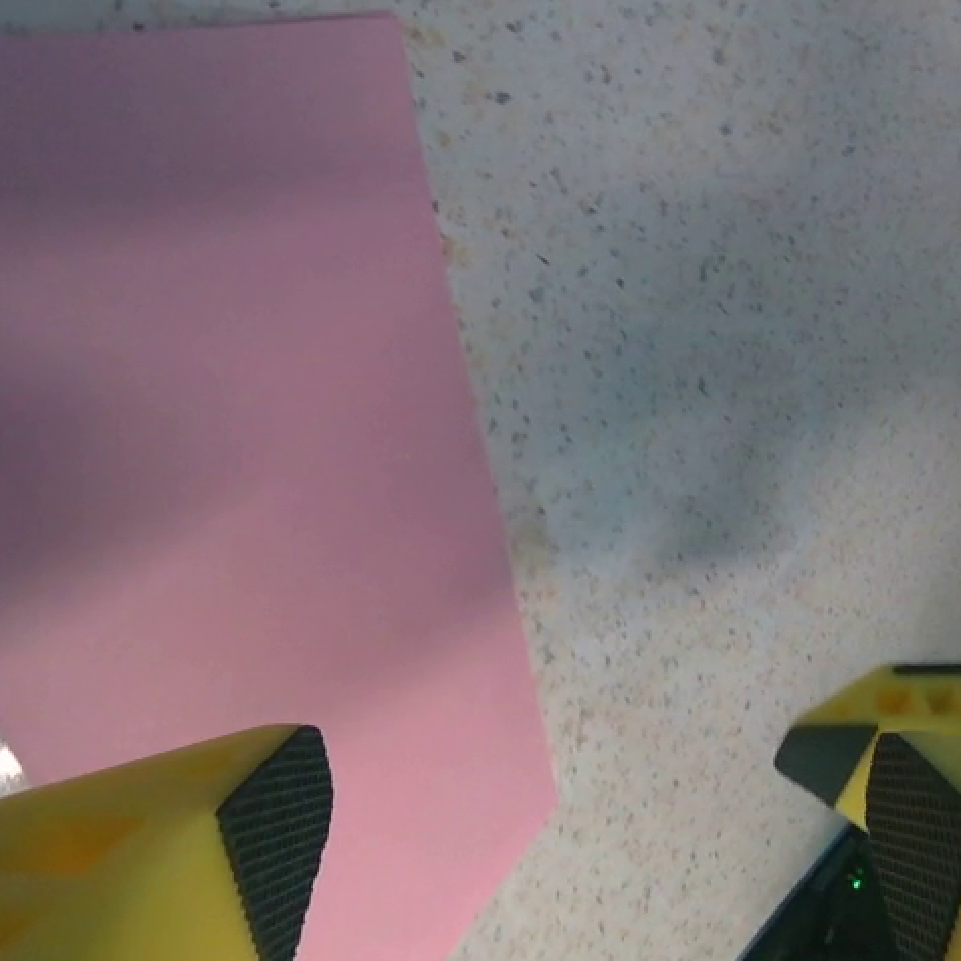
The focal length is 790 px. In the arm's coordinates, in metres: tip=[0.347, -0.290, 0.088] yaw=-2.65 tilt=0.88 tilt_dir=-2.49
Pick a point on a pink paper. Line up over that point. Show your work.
Pink paper: pixel (221, 521)
Where the gripper would land: (275, 575)
Gap right in the image ≈ -0.008 m
Gap up in the image ≈ 0.013 m
Image right, in the arm's axes = (cos(yaw), sin(yaw)) = (cos(-2.65), sin(-2.65)) = (-0.882, -0.472)
Image up, in the arm's axes = (-sin(yaw), cos(yaw)) = (0.472, -0.882)
Move = gap right · image right + gap up · image up = -0.008 · (-0.882, -0.472) + 0.013 · (0.472, -0.882) = (0.013, -0.008) m
Target = tip + move = (0.347, -0.290) + (0.013, -0.008) = (0.360, -0.298) m
Distance to move = √(0.013² + (-0.008)²) = 0.015 m
Lined up before the move (within 0.02 m)? 0.015 < 0.02, so yes
